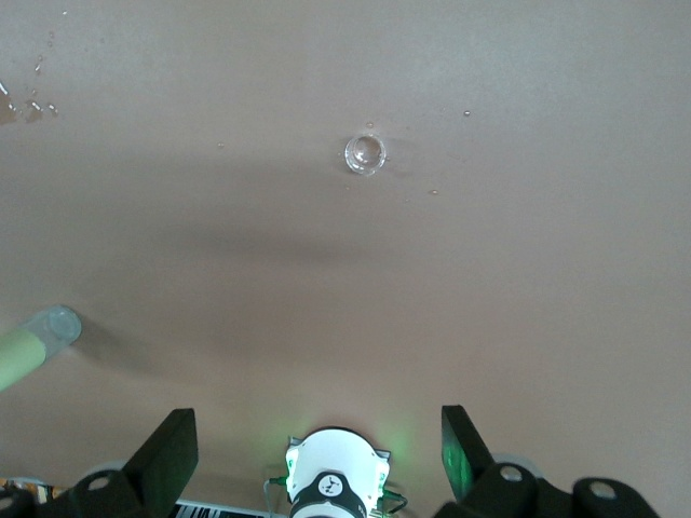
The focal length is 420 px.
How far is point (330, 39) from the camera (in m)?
0.536
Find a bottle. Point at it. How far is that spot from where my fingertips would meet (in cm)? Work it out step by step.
Where the fingertips would meet: pixel (320, 412), depth ≈ 16.4 cm
Bottle: pixel (54, 328), depth ≈ 68.0 cm
Ahead = object depth − fingertip depth = 68.0 − 16.4 = 51.6 cm
Right of the fingertips ≈ -47.2 cm
Down from the fingertips ≈ 5.2 cm
Total distance = √(ahead² + right² + down²) = √(51.6² + (-47.2)² + 5.2²) = 70.1 cm
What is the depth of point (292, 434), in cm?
76.9
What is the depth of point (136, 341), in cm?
73.1
